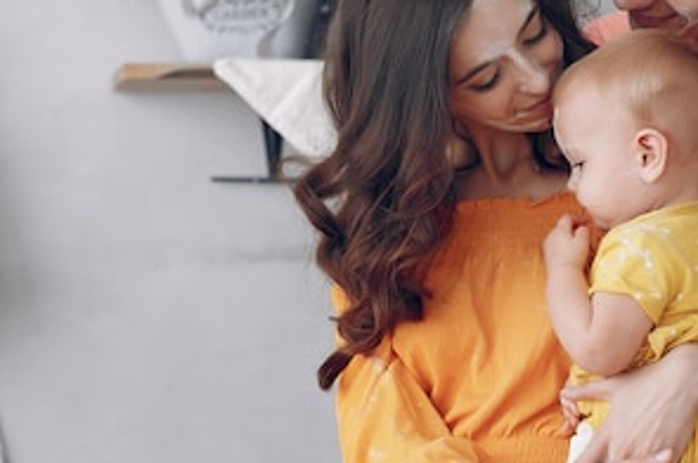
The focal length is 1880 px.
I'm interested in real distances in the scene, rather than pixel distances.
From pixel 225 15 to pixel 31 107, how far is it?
40 cm

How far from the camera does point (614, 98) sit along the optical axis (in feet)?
5.77

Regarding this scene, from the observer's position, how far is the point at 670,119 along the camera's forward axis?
176 centimetres

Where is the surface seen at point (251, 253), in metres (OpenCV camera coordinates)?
(-0.16, 0.04, 3.20)

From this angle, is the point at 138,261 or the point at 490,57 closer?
the point at 490,57

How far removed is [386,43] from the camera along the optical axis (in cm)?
187

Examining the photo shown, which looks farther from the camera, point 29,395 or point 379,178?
point 29,395

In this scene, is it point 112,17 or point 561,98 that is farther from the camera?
point 112,17

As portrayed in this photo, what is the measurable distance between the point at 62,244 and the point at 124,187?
0.45 ft

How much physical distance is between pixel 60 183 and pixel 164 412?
16.6 inches

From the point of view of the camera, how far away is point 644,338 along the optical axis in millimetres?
1748

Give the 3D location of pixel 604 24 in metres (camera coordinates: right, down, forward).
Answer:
(0.29, -0.23, 2.13)

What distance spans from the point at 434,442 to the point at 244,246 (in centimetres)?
143

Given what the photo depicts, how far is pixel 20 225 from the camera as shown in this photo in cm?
312

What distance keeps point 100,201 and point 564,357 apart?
56.5 inches

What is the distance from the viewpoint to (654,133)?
1759 millimetres

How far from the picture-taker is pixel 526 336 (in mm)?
1855

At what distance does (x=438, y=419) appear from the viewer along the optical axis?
1858 mm

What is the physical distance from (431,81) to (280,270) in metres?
1.40

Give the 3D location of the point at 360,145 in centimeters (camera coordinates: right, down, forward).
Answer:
(1, -9, 189)

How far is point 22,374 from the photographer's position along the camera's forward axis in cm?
311
